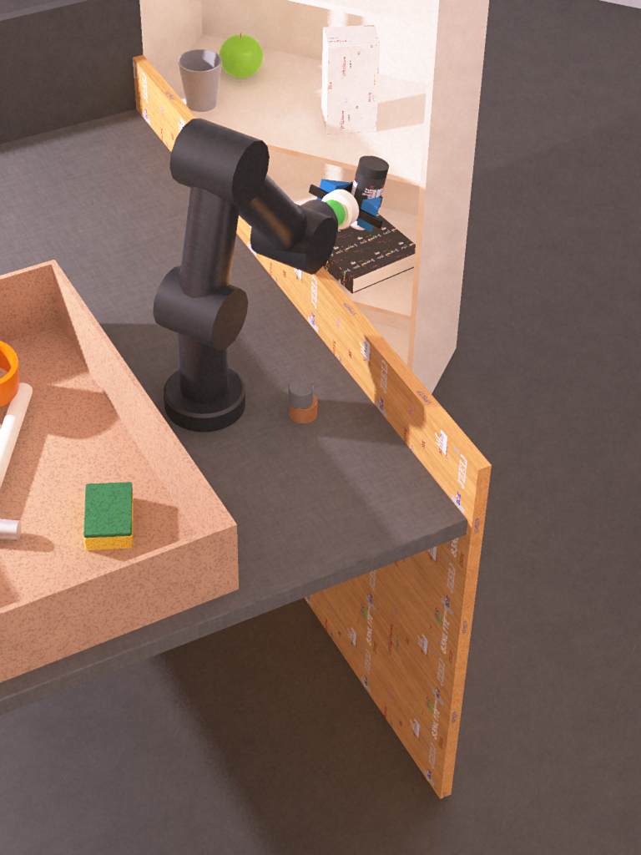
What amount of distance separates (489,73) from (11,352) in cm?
226.3

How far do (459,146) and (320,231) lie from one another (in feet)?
2.260

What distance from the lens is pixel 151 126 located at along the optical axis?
286.3cm

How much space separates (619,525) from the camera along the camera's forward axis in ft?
10.048

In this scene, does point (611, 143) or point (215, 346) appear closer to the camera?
point (215, 346)

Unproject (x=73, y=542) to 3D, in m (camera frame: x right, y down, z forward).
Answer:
(-0.324, 0.150, 2.142)

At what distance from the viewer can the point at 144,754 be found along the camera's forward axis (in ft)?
8.763

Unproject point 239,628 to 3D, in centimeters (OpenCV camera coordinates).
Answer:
(-14.1, 35.2, 286.7)

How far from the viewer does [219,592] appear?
2077 millimetres

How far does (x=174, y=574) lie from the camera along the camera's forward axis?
6.600ft

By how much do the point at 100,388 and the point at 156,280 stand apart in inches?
10.46

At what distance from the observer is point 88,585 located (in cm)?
194.5

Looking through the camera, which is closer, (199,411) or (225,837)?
(199,411)

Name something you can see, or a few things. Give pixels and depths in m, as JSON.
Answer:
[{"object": "cylinder", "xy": [300, 393], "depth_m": 2.284}]

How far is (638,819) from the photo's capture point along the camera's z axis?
8.516 ft

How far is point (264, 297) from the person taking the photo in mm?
2525

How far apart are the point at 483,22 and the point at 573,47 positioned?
1.524 meters

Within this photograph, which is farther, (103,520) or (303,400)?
(303,400)
